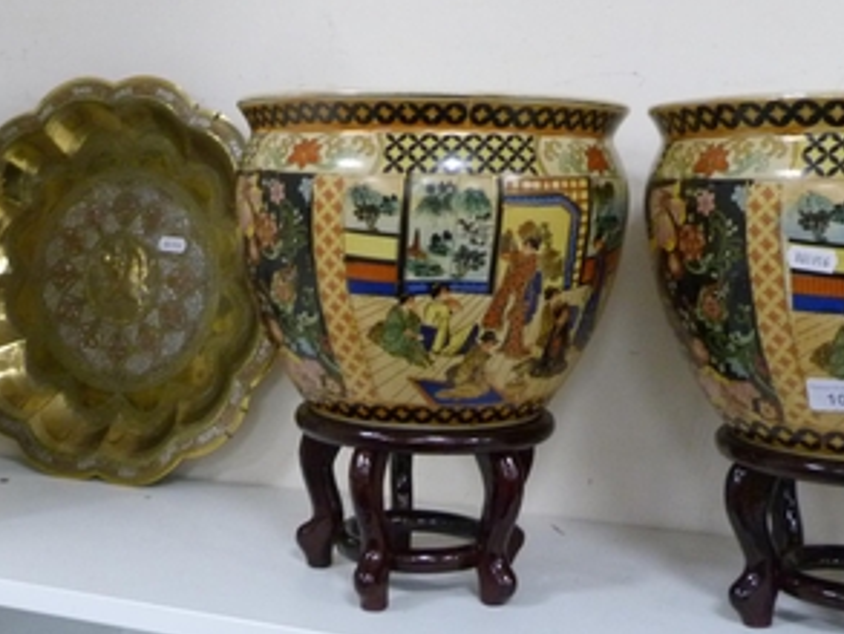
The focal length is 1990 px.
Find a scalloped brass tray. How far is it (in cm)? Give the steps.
Pixel: (110, 283)
Edge pixels: (102, 82), (119, 482)
Size in the image = sqrt((119 - 102)**2 + (482 - 82)**2) = 400 px
Physical size ~ 26.8 cm
Depth = focal length * physical size / size in the image = 1990 * 26.8 / 400 = 133.3 cm
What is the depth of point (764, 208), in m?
1.002
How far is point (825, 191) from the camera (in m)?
0.989
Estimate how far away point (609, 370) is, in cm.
125.0
